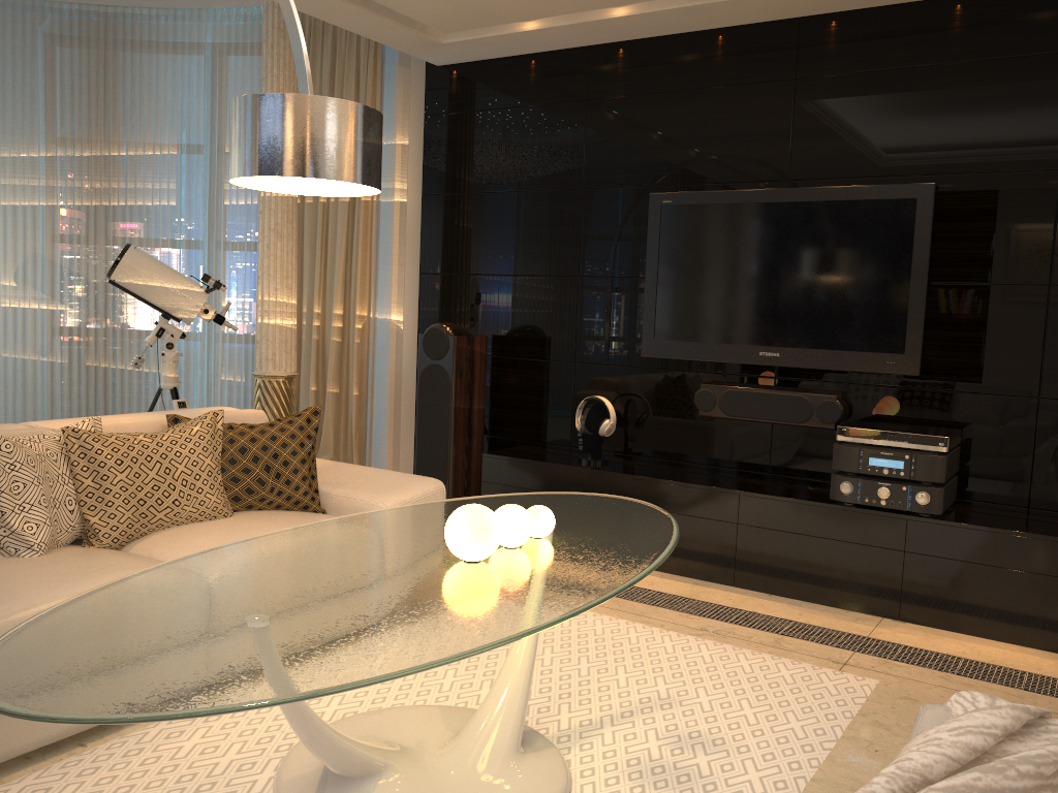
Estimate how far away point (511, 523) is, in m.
2.383
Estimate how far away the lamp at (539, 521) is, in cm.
255.8
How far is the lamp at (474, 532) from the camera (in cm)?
229.4
